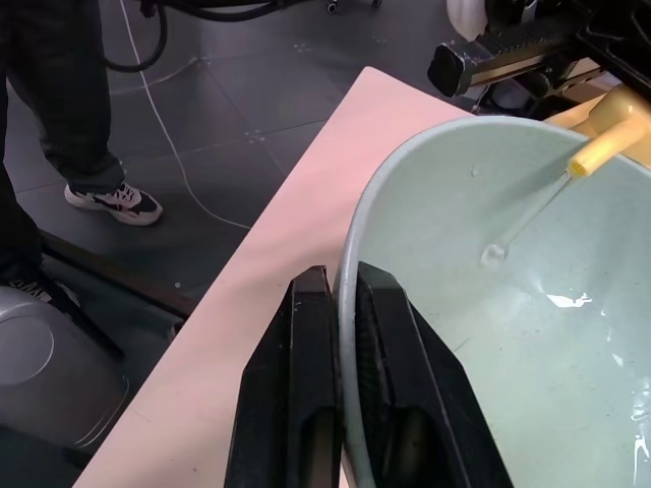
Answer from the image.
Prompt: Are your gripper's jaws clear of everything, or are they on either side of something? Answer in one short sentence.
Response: They are on either side of the rim of a pale green bowl.

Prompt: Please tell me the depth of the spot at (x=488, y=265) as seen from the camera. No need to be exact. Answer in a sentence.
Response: The spot at (x=488, y=265) has a depth from the camera of 5 in.

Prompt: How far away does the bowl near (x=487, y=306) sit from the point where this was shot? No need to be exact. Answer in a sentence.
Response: Judging by eye, the bowl near (x=487, y=306) is 5 in from the camera.

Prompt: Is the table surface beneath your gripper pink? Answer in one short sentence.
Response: Yes, the table surface is pink.

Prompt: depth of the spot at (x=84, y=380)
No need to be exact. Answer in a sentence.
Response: Relative to the camera, the spot at (x=84, y=380) sits at a depth of 14 in.

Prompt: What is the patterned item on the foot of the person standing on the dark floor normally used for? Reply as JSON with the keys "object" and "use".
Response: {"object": "sneaker", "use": "protecting and cushioning the foot while walking"}

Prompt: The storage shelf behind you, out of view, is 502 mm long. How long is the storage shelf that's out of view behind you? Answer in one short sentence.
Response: The storage shelf is 502 mm long.

